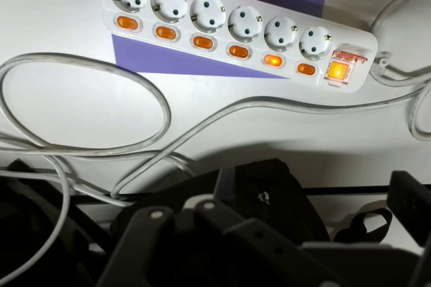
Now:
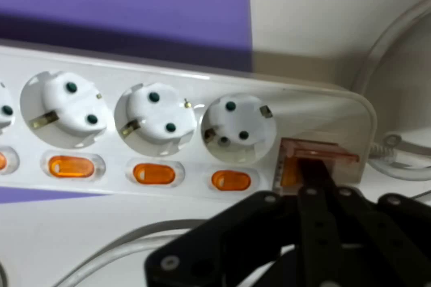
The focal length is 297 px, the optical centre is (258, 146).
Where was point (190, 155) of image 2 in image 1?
[290, 53]
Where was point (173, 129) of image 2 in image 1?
[281, 41]
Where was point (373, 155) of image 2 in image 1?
[373, 69]
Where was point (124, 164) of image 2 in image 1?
[260, 53]
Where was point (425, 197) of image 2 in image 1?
[396, 99]
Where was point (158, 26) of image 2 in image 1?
out of view
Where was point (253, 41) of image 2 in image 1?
[324, 2]
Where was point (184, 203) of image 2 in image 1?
[271, 86]
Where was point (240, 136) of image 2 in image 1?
[312, 49]
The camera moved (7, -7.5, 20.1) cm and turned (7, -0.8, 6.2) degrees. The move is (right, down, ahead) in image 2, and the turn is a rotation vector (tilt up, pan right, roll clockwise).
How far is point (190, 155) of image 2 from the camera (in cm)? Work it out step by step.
Same point in image 1: (290, 53)
Lens distortion: small
With the camera's turn undone = (290, 53) rotated by (-7, 0.8, -6.2) degrees = (285, 88)
Parallax in x = 285 - 190 = 95 px
Pixels from centre = 285 - 258 = 27 px
Depth = (focal length * move right - pixels from centre * move ahead) / parallax = (297 * 7 - 27 * 20.1) / 95 = (2079 - 542.7) / 95 = 1536.3 / 95 = 16.2 cm
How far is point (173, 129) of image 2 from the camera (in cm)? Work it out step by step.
Same point in image 1: (281, 41)
Lens distortion: small
With the camera's turn undone = (281, 41) rotated by (-7, 0.8, -6.2) degrees = (275, 78)
Parallax in x = 275 - 173 = 102 px
Pixels from centre = 275 - 258 = 17 px
Depth = (focal length * move right - pixels from centre * move ahead) / parallax = (297 * 7 - 17 * 20.1) / 102 = (2079 - 341.7) / 102 = 1737.3 / 102 = 17.0 cm
